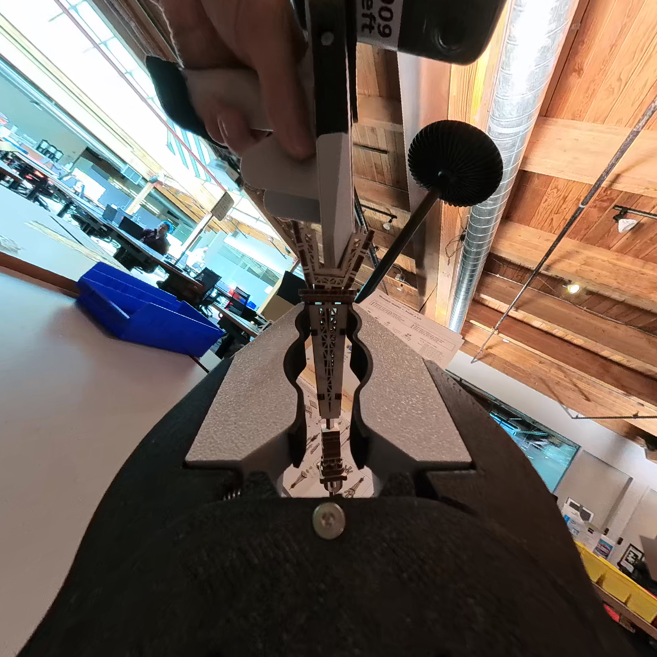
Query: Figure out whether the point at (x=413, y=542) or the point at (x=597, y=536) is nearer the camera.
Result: the point at (x=413, y=542)
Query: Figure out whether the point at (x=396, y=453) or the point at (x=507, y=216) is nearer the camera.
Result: the point at (x=396, y=453)
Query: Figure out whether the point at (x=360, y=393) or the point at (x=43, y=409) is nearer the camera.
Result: the point at (x=360, y=393)
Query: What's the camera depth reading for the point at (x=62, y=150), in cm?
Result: approx. 443.1 centimeters
